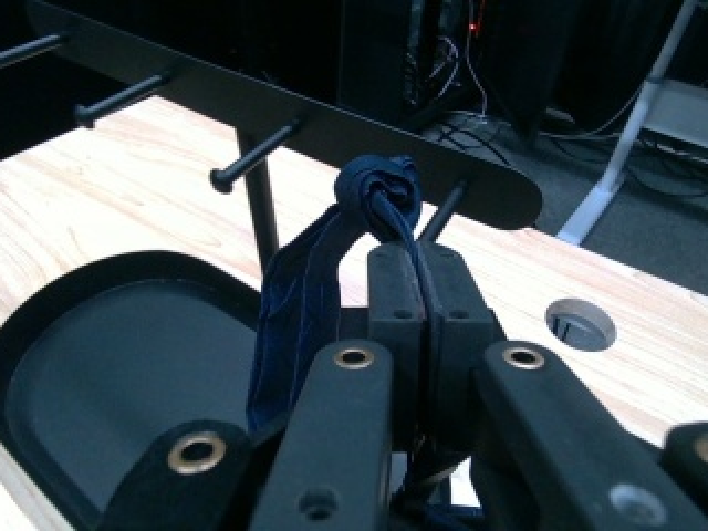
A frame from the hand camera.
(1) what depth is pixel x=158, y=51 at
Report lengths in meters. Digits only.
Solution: 0.195
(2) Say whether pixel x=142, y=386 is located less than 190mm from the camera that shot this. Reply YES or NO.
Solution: NO.
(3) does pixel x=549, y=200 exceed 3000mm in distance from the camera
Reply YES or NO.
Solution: NO.
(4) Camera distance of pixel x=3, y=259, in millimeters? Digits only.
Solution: 394
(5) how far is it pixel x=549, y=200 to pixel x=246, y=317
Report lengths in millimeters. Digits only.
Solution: 1391
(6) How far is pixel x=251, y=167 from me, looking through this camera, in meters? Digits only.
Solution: 0.163
